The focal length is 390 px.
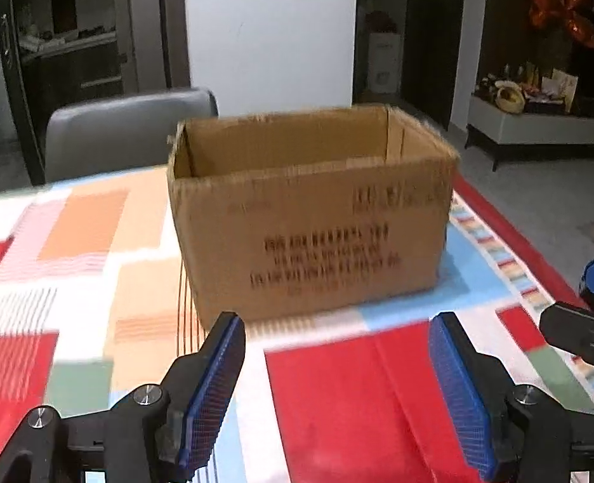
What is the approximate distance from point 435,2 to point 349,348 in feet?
10.152

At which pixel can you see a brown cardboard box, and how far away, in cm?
(316, 221), 30.3 cm

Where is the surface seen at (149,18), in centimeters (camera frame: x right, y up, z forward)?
(-57.4, 81.4, 121.3)

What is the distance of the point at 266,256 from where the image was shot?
31.3 centimetres

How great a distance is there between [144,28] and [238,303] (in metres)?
1.370

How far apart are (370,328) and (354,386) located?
0.068 m

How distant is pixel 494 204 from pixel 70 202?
193.9 centimetres

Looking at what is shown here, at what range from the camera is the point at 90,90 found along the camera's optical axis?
2.900 m

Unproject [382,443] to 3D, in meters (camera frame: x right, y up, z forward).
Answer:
(0.061, -0.153, 0.261)

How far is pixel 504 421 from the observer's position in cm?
6.8

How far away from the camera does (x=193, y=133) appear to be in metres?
0.387

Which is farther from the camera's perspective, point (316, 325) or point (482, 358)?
point (316, 325)

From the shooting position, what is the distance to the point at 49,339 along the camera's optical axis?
342mm

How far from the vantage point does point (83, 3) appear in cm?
272.7

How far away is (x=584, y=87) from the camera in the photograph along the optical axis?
7.083ft

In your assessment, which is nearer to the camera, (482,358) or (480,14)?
(482,358)

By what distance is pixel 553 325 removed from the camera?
12.4 centimetres

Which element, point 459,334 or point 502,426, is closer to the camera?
point 502,426
